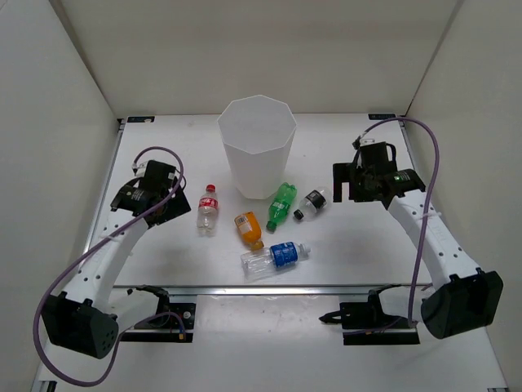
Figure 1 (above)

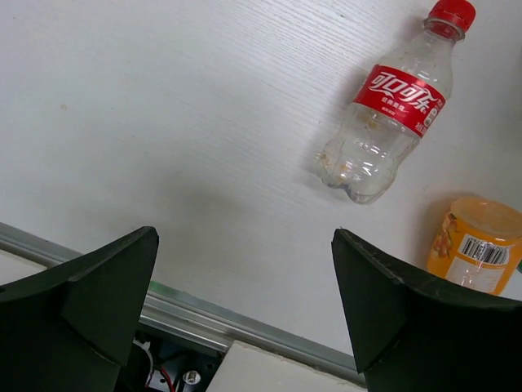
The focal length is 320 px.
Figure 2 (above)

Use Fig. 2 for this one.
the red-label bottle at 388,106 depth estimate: 23 centimeters
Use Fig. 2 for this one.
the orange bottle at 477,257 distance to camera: 26 centimeters
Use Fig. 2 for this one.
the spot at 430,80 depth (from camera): 22 centimeters
